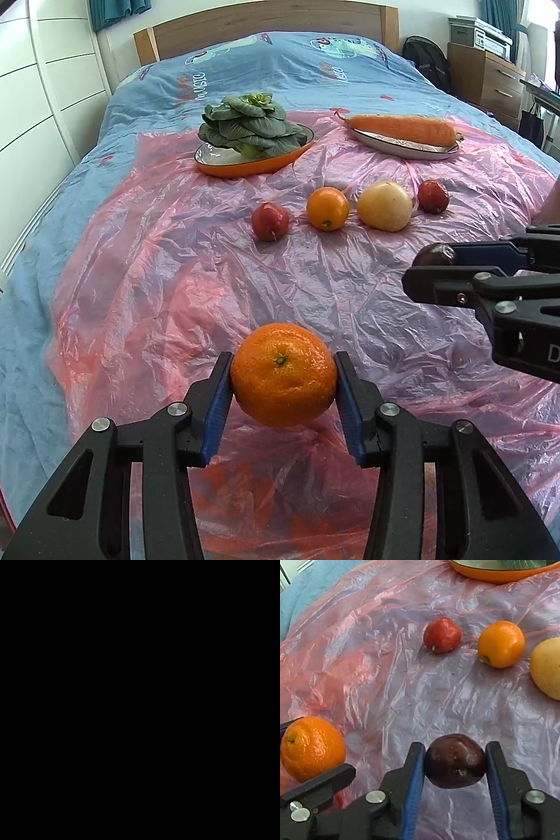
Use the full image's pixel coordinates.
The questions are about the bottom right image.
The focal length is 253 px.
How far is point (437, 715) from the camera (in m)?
0.190
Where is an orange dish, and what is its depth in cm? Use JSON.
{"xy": [505, 575], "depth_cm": 26.6}
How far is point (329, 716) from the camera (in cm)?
19.9
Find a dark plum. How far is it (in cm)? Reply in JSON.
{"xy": [456, 761], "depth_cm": 10.5}
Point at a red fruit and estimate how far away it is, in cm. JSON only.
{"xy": [443, 635], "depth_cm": 22.0}
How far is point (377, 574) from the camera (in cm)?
33.9
